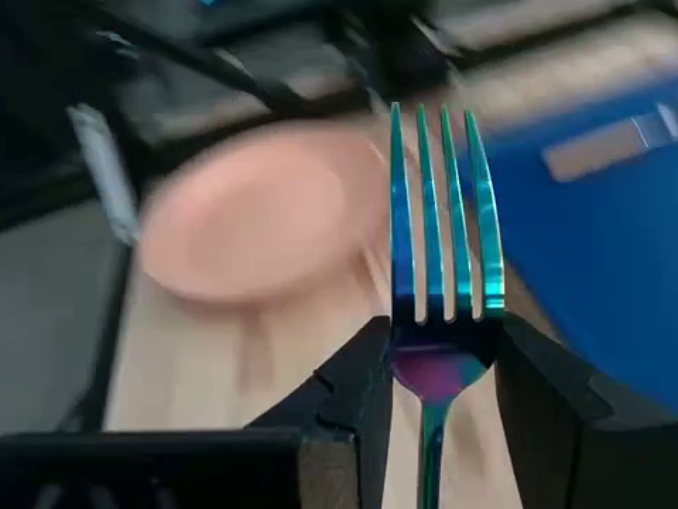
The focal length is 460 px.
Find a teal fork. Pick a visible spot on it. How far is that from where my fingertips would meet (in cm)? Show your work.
Where the fingertips would meet: at (443, 331), depth ≈ 10.9 cm
Teal fork: at (441, 348), depth ≈ 9.9 cm
Forward = object depth - fingertip depth = 9.9 - 10.9 = -1.0 cm
Right of the fingertips ≈ -0.1 cm
Down from the fingertips ≈ 0.2 cm
Straight-line distance = √(forward² + right² + down²) = √((-1.0)² + (-0.1)² + 0.2²) = 1.0 cm
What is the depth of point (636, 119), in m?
0.467
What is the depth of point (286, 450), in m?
0.034
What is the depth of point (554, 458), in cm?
6.7
